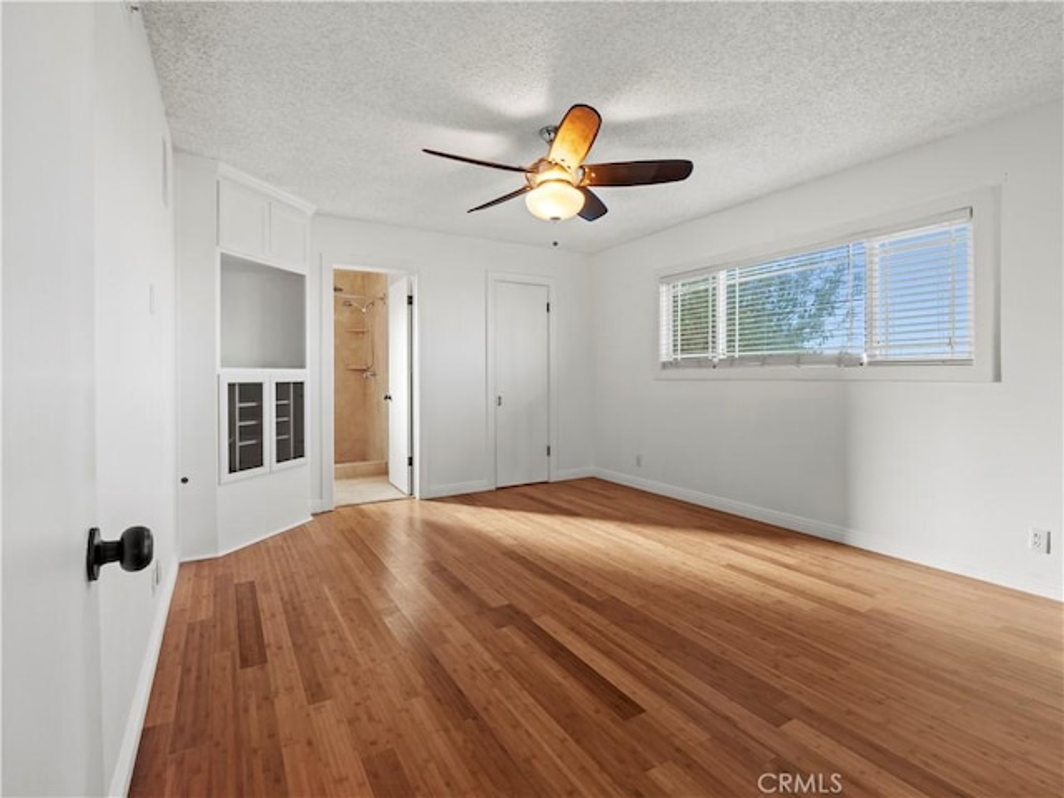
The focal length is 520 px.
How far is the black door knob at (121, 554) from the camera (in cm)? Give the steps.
Endpoints: (86, 553), (154, 553)
True size: about 9.5 cm
Apparent size = 154 - 86 = 68 px
Distance = focal length * true size / apparent size = 520 * 9.5 / 68 = 72.6 cm
